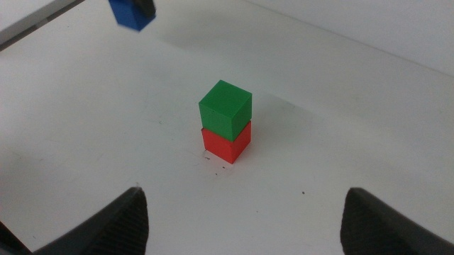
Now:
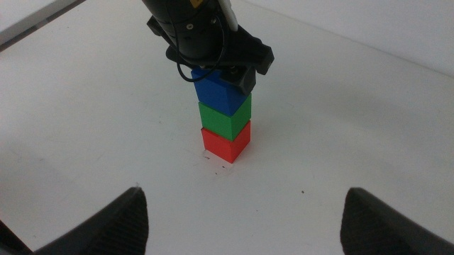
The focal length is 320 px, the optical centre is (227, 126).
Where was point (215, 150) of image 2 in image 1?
[215, 151]
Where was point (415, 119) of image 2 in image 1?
[416, 119]
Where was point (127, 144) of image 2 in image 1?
[127, 144]
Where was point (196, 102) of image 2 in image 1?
[196, 102]
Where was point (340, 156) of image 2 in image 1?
[341, 156]
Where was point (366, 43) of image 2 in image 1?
[367, 43]
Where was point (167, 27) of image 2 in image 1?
moved
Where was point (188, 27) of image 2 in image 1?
moved
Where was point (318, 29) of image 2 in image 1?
[318, 29]
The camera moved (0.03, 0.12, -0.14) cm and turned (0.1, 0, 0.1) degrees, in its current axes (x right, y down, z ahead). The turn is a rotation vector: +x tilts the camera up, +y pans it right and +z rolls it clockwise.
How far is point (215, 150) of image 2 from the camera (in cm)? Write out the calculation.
Same point in image 1: (215, 151)
Lens distortion: small
With the camera's turn undone = (215, 151) rotated by (-0.1, 0, -0.1) degrees = (215, 152)
Parallax in y = 152 - 150 = 2 px, too small to triangulate
Estimated depth ≈ 47.3 cm
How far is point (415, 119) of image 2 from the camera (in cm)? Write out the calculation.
Same point in image 1: (416, 119)
Lens distortion: small
With the camera's turn undone = (416, 119) rotated by (-0.1, 0, -0.1) degrees = (416, 119)
Parallax in x = 416 - 415 = 1 px, too small to triangulate
Estimated depth ≈ 51.1 cm
